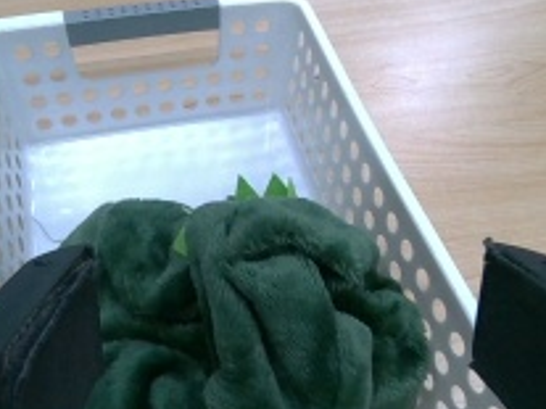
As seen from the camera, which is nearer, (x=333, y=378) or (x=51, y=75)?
(x=333, y=378)

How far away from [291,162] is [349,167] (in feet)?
0.225

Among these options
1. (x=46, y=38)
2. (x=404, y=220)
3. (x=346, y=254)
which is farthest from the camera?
(x=46, y=38)

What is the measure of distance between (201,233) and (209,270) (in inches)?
0.62

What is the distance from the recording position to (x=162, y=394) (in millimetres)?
203

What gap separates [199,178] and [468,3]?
0.903 ft

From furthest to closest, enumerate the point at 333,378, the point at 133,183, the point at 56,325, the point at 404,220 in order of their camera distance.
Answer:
the point at 133,183 > the point at 404,220 > the point at 333,378 > the point at 56,325

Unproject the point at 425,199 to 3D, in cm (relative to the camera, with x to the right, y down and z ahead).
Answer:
(8.5, -0.2, 33.2)

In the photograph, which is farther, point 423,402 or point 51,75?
point 51,75

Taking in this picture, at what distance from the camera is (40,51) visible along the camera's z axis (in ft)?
0.954

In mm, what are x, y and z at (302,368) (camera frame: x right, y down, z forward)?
(8, 49, 169)

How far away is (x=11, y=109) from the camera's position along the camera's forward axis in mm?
303

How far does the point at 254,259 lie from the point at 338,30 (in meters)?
0.288

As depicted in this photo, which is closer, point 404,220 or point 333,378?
point 333,378

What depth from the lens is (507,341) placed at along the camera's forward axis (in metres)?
0.094

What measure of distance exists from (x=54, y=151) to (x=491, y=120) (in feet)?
0.890

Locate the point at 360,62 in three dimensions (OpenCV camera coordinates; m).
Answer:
(0.059, -0.097, 0.407)

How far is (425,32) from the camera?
1.427ft

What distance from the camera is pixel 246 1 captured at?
1.008ft

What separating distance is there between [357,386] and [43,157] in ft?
0.771

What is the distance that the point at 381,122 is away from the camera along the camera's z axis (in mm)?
369

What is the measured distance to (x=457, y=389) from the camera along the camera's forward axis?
0.682ft

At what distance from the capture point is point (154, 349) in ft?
0.695
